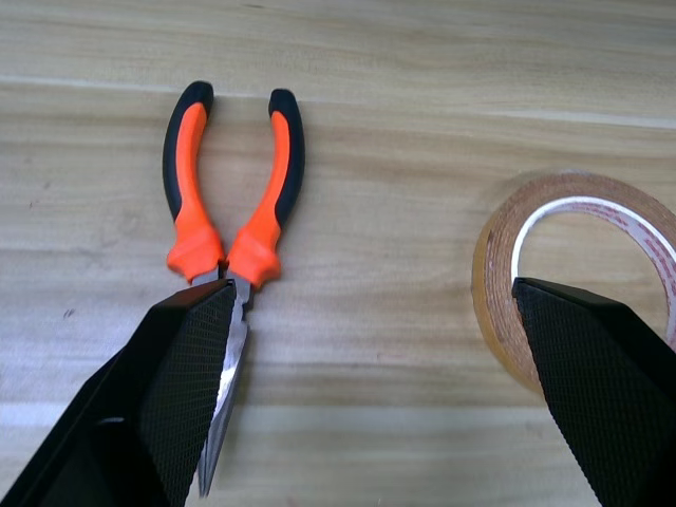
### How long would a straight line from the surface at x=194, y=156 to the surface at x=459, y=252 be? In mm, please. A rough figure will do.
119mm

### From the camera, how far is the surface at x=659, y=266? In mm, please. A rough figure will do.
189mm

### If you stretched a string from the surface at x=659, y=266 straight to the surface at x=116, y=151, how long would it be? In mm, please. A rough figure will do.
249mm

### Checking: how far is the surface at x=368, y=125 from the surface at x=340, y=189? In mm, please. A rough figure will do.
37mm

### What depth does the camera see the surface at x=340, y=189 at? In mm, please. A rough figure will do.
185mm

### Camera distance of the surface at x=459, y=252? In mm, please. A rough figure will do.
182mm

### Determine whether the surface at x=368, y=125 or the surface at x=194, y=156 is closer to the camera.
the surface at x=194, y=156

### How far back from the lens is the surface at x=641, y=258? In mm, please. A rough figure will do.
190mm

